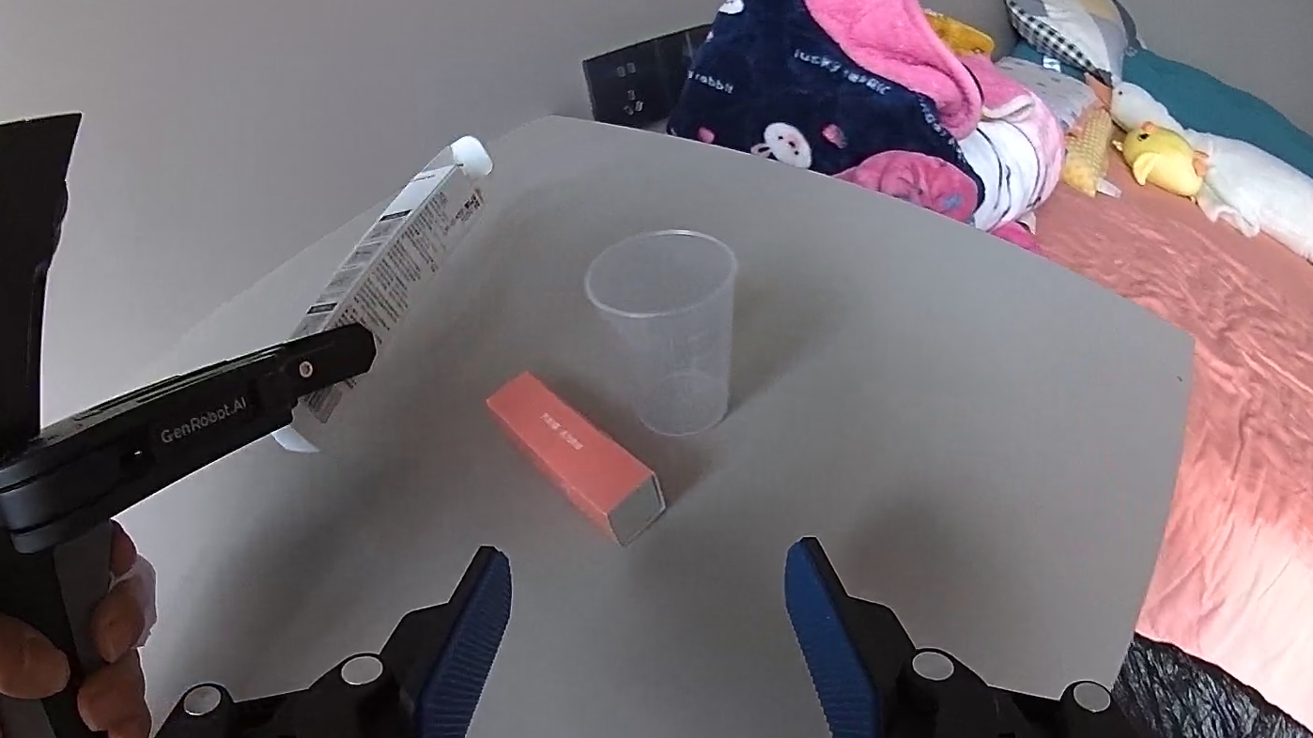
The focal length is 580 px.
Side to side, the width of the orange box is about 0.02 meters.
Relative to the camera, the dark switch panel sits at a depth of 0.48 meters.
